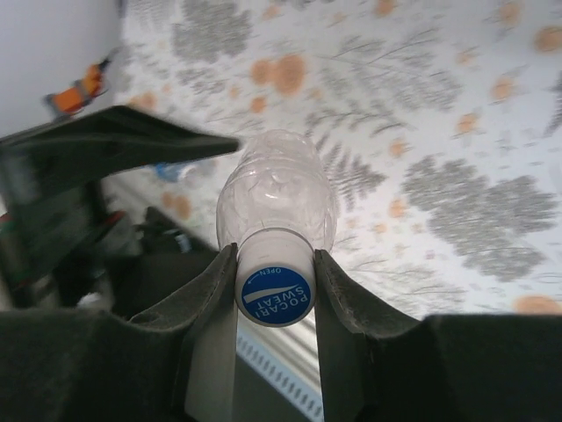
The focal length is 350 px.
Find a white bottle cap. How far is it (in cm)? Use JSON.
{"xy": [276, 281], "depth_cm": 12.1}
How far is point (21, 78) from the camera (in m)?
0.56
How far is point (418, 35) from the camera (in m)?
0.31
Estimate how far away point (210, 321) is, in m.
0.08
